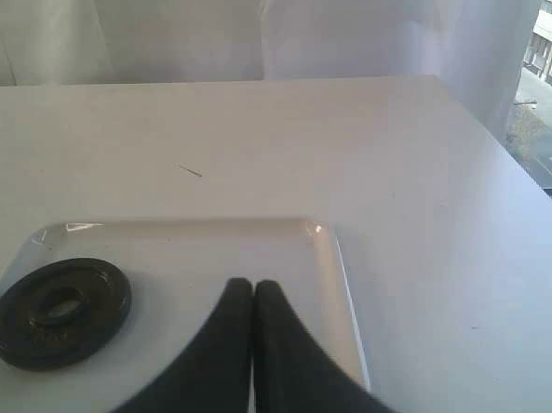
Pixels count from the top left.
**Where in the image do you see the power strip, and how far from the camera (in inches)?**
I can't find the power strip in this picture.

